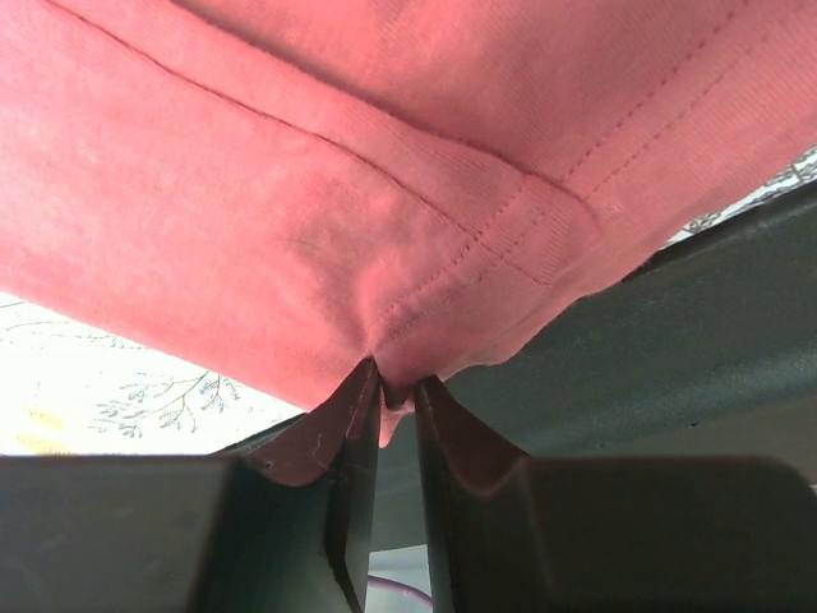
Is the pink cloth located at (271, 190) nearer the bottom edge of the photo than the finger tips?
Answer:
no
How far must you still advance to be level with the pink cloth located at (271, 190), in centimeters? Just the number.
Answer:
0.7
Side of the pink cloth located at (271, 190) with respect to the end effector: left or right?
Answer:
left
